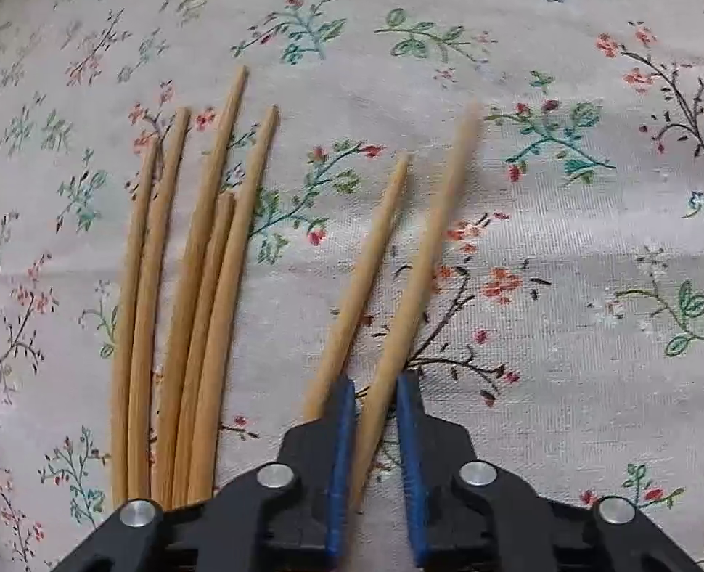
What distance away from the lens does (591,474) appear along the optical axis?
4.10 inches

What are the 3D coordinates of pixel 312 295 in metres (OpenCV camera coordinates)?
(-0.012, 0.003, 0.140)

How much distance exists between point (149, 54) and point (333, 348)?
17.7 centimetres

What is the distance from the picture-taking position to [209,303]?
0.490 ft

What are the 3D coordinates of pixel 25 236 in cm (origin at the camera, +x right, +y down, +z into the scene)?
(-17.7, -2.6, 19.4)

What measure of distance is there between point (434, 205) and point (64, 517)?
0.687 ft

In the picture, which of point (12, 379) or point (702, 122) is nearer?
point (702, 122)

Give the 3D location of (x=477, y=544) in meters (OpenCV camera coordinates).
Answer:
(0.020, 0.043, 0.064)

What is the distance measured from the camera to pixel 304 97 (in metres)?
0.156

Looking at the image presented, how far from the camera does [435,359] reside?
125 mm

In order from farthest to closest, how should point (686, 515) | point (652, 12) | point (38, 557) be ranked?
point (38, 557), point (652, 12), point (686, 515)

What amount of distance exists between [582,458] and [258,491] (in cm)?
8.8

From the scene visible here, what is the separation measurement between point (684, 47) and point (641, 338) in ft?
0.368

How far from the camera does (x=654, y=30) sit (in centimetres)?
11.9

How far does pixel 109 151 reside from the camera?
0.599ft

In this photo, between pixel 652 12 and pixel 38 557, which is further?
pixel 38 557

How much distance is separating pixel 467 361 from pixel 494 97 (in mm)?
86

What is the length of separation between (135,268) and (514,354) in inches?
5.53

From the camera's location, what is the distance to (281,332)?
0.141 m

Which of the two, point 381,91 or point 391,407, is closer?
point 391,407

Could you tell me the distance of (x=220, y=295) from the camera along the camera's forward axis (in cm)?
14.6

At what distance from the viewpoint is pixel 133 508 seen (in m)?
0.065

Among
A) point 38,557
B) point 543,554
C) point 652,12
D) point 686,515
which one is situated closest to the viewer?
point 543,554
